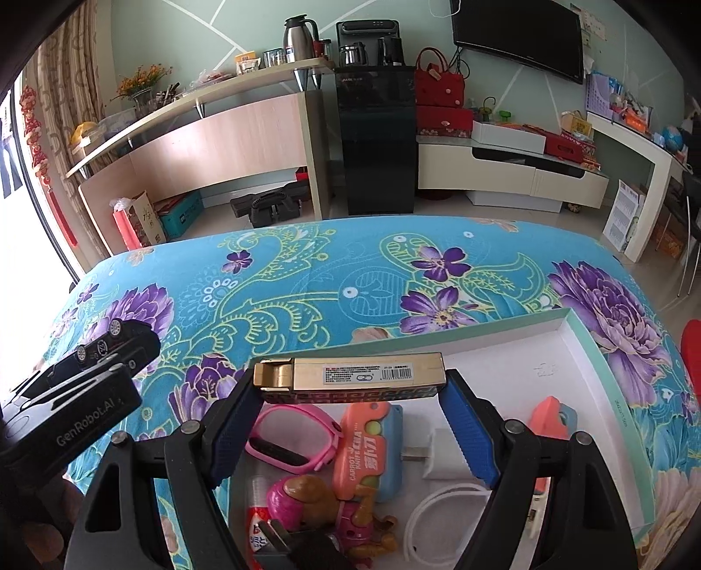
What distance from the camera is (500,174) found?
1.06 m

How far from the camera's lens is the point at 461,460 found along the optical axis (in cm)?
11.7

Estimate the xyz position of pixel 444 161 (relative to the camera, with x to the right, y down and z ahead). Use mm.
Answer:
(436, -643, 1055)

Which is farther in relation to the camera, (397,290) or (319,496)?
(397,290)

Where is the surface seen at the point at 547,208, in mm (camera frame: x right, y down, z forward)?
(1181, -554, 1206)

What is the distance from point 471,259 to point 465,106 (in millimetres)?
1408

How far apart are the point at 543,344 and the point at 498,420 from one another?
182 mm

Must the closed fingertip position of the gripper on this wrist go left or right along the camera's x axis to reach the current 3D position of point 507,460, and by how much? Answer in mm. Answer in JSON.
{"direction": "right", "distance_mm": 45}

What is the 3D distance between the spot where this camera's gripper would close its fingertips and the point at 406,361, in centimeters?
3.3

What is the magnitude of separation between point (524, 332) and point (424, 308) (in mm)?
99

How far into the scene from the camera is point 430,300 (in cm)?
25.4

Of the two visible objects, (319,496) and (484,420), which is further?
(319,496)

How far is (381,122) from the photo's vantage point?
0.93 meters

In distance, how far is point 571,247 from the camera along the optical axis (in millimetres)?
289

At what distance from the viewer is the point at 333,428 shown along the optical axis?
0.489 ft

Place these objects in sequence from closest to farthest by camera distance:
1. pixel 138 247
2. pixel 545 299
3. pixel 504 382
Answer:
pixel 504 382 < pixel 545 299 < pixel 138 247

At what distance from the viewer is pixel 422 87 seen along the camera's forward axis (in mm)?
961

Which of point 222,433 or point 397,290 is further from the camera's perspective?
point 397,290

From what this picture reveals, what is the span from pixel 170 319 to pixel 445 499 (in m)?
0.33

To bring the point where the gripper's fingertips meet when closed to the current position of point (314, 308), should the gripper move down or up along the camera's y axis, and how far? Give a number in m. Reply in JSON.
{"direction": "up", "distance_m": 0.029}

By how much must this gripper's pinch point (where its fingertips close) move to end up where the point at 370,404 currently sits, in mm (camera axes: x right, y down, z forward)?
(13, 31, 39)

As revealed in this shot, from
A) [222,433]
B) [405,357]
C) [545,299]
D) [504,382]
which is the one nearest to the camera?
[222,433]

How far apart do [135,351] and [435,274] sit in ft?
0.90

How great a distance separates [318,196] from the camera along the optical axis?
36.00 inches

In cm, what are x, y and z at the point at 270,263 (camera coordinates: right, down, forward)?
(-9.4, -4.6, 31.1)

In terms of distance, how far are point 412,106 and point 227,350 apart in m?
1.12

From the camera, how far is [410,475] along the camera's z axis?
0.478 ft
